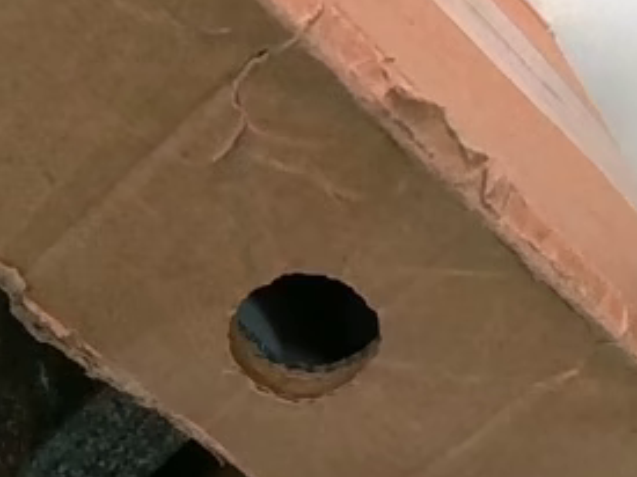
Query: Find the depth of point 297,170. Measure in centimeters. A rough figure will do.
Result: ~11 cm
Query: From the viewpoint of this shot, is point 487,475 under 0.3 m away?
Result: yep
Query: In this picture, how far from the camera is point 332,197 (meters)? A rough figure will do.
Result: ~0.11 m
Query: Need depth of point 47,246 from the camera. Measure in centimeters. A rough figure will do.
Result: ~11 cm
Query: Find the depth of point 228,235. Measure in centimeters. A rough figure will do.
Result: ~11 cm
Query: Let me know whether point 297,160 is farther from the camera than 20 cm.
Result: nope
